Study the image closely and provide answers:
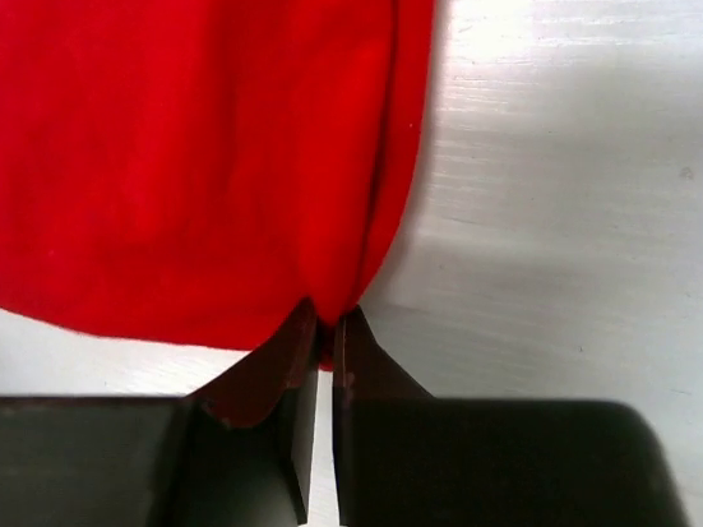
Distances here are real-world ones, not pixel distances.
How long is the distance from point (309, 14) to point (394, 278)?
0.069 m

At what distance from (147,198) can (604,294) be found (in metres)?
0.128

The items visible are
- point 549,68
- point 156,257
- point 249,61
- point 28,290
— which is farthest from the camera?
point 28,290

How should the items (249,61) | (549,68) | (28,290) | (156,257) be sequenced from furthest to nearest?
1. (28,290)
2. (156,257)
3. (249,61)
4. (549,68)

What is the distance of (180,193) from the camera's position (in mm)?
143

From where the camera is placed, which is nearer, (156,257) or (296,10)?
(296,10)

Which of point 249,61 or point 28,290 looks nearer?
point 249,61

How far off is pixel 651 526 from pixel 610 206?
0.093 m

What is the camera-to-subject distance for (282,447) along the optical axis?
7.3 cm

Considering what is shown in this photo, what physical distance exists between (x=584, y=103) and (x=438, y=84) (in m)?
0.031

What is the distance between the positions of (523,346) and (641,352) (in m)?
0.027

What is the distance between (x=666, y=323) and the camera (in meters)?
0.116

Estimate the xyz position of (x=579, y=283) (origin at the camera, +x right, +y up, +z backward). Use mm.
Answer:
(55, -5, -120)

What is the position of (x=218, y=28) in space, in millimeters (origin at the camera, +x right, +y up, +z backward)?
(-32, 57, -120)

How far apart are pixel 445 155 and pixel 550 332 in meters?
0.053

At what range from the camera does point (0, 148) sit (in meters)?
0.171

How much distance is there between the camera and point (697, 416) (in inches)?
4.84

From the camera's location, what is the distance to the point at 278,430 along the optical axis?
0.069 m

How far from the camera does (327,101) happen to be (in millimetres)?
120

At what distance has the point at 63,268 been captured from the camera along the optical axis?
0.183 meters

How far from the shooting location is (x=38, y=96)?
155 mm

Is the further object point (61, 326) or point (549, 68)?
point (61, 326)

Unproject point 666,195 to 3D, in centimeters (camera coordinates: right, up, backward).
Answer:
(6.7, 1.4, -10.5)
